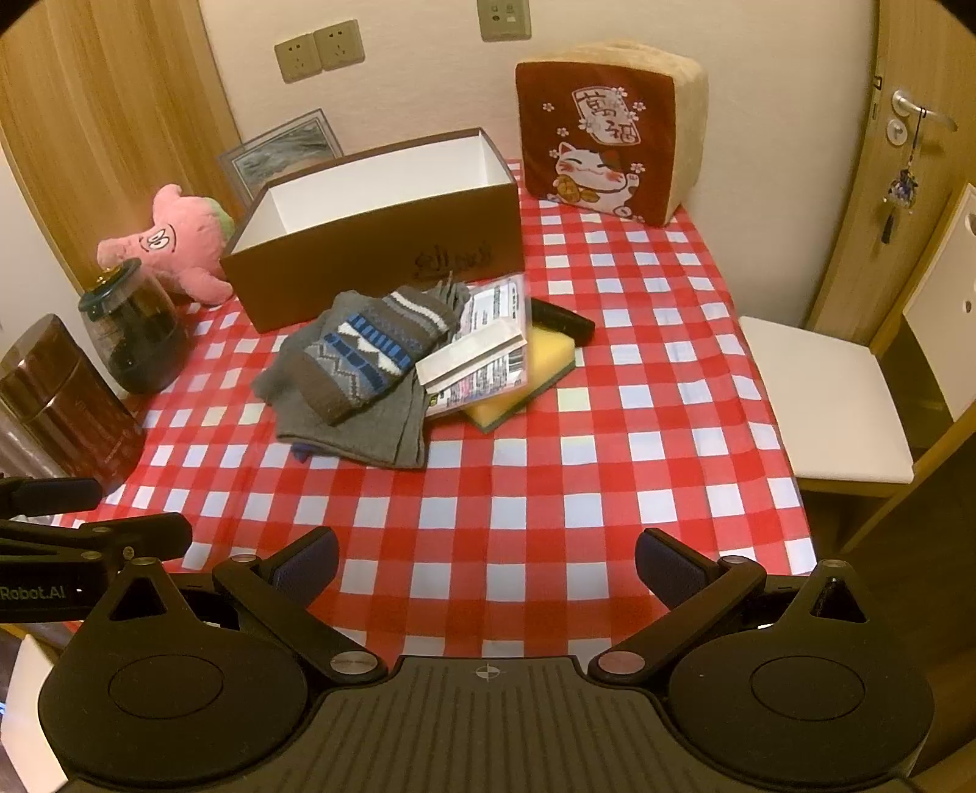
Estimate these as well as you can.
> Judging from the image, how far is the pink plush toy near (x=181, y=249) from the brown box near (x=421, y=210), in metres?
Around 0.37 metres, point to point.
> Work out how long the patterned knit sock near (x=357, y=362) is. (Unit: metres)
0.15 metres.
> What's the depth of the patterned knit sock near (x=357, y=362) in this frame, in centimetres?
Estimated at 37 centimetres.
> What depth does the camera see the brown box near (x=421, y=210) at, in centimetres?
The depth is 44 centimetres.
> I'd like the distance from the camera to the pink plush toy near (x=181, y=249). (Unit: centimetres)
Depth: 51 centimetres.
